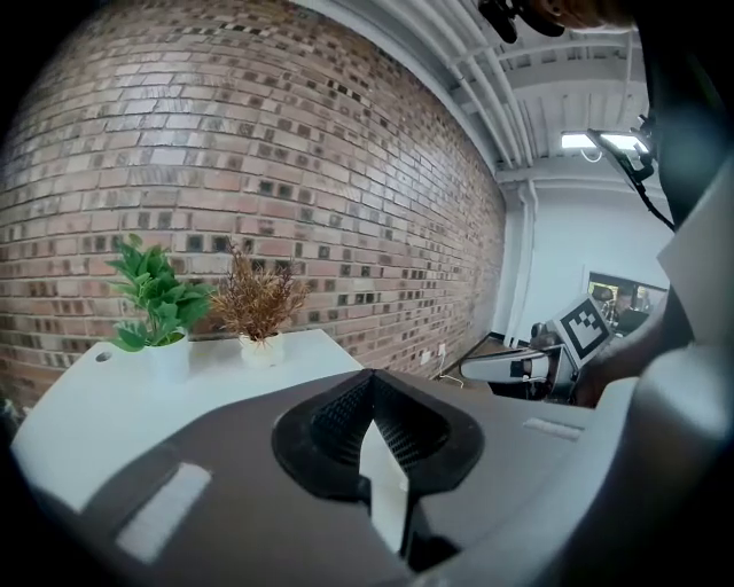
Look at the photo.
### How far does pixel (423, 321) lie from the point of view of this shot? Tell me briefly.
Roughly 1.093 m from the viewpoint.

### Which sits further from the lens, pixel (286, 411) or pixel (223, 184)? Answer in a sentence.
That's pixel (223, 184).

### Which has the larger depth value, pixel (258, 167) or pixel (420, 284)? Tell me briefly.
Pixel (420, 284), I'd say.

